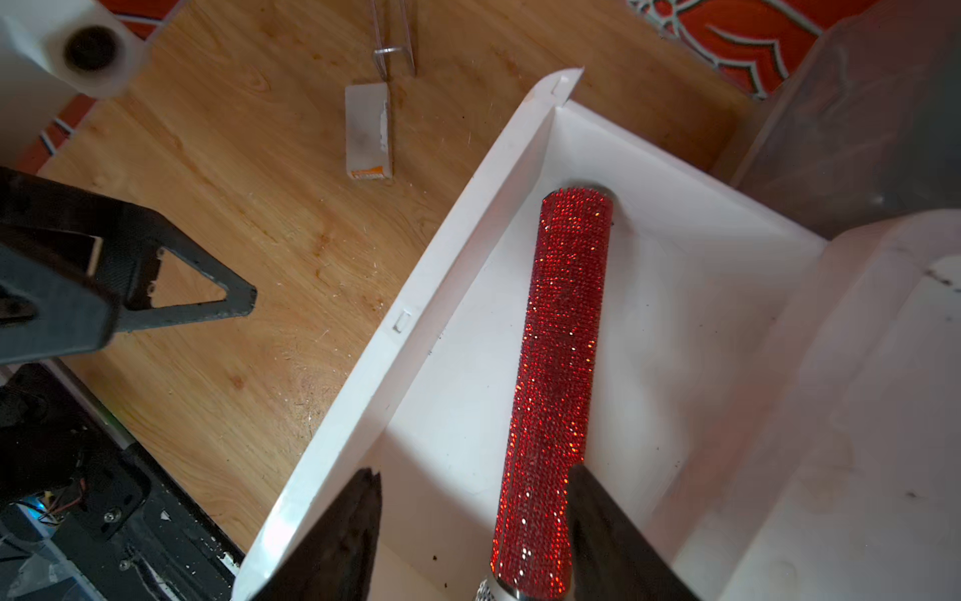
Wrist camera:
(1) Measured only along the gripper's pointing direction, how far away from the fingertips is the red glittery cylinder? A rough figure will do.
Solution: Close to 7 centimeters.
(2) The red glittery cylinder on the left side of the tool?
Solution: no
